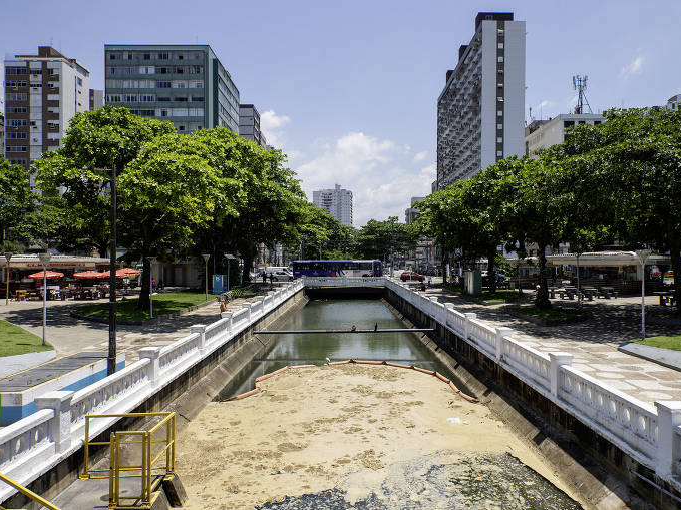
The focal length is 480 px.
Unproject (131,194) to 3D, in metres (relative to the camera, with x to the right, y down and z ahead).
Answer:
(-9.93, -2.87, 22.94)

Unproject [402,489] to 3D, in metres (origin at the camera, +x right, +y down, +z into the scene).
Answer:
(1.17, 4.40, 8.92)

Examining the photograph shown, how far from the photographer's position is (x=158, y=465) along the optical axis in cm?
969

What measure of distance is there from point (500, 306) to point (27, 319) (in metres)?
27.2

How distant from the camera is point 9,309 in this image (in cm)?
2949

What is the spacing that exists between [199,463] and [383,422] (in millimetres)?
4811

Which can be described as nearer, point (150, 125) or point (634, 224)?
point (634, 224)

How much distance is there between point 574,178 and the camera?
21.3 metres

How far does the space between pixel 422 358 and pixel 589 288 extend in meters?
17.0

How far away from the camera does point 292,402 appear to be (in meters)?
14.8

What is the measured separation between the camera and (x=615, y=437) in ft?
27.0

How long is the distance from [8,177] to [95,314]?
8.06 meters

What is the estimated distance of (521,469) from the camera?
32.3 ft

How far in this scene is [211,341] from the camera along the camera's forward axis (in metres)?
18.3

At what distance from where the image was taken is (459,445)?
36.4 feet

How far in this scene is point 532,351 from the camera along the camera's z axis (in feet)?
40.6

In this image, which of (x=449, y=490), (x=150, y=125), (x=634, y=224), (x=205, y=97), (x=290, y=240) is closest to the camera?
(x=449, y=490)

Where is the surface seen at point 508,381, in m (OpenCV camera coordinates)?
(4.98, 3.73, 14.00)

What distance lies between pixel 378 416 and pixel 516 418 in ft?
11.9

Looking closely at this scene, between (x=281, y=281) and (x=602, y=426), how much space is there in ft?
193

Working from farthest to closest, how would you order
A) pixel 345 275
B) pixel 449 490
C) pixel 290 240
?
pixel 345 275, pixel 290 240, pixel 449 490

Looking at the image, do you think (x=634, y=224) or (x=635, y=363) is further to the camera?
(x=634, y=224)

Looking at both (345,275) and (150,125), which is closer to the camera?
(150,125)
